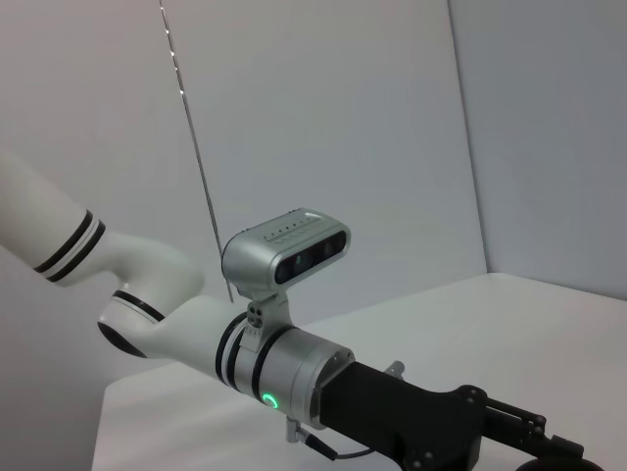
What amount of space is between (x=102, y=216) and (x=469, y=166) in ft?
1.737

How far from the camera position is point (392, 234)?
87.7cm

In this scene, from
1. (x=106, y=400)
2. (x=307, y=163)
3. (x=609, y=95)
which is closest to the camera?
(x=609, y=95)

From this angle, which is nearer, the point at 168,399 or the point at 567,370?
the point at 567,370

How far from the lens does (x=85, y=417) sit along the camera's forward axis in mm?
763

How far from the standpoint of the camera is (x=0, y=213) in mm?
429

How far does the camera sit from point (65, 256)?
45.2cm

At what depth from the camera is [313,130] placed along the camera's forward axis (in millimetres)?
816

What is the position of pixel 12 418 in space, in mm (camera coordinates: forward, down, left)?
(736, 223, 378)

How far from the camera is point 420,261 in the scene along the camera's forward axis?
2.945 ft

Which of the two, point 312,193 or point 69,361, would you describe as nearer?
point 69,361

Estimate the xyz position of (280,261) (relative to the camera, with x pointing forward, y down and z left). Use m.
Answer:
(0.369, 0.015, 0.024)

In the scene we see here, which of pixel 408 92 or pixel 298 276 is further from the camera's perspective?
pixel 408 92

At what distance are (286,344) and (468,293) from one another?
19.79 inches

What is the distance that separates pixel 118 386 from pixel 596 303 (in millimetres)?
593

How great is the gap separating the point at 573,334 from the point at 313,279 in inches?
13.87

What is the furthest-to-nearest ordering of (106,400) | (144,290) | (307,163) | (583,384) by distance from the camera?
1. (307,163)
2. (106,400)
3. (583,384)
4. (144,290)

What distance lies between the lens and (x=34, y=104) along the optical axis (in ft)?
2.314

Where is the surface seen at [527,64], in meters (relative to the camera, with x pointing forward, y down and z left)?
(0.747, -0.215, -0.259)

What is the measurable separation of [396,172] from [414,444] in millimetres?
579

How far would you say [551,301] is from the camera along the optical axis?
74.6 centimetres

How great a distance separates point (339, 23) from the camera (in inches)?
31.84

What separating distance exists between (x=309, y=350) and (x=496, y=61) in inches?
22.26
